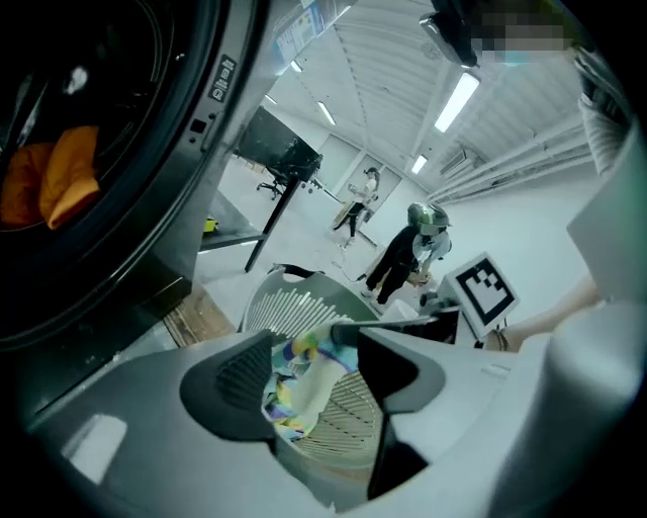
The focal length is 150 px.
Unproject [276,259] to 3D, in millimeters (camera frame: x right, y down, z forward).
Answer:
(-397, 23, 1373)

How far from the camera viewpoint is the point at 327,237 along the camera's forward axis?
273.7cm

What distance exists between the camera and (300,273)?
365 millimetres

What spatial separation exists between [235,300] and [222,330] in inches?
18.00

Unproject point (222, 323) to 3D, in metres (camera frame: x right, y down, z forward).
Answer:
(-0.300, 0.206, 0.405)

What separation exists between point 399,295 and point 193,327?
6.378ft

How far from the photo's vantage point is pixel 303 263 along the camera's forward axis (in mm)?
1604

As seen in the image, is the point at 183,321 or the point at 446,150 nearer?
the point at 183,321

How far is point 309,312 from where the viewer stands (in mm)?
406

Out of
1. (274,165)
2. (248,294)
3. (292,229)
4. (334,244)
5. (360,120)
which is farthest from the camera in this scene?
(360,120)

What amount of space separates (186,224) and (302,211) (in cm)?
296.7

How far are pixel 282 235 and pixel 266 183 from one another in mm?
1606

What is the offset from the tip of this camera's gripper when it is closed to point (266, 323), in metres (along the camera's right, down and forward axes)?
(-0.151, 0.125, 0.269)

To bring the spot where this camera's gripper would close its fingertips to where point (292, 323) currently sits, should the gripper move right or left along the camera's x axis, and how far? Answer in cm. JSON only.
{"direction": "left", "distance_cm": 8.7}

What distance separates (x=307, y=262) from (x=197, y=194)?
148.2 centimetres

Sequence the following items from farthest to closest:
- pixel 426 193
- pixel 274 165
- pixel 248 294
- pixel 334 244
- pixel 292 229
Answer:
pixel 426 193 → pixel 334 244 → pixel 292 229 → pixel 248 294 → pixel 274 165

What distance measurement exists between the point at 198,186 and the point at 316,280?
305 mm

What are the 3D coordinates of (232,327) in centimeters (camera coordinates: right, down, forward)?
(-27.4, 22.1, 41.5)

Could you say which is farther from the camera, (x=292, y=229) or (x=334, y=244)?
(x=334, y=244)

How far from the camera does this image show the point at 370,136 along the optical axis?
3.71 meters

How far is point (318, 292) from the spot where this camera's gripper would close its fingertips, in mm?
275

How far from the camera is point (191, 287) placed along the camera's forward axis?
357 mm

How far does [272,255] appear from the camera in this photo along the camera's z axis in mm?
1377

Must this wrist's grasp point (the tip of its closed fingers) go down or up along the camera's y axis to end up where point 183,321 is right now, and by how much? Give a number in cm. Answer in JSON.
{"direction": "down", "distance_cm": 12.9}

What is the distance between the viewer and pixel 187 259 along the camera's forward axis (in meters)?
0.28

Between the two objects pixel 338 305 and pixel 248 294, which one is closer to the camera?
pixel 338 305

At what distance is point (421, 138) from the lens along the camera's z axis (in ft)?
7.41
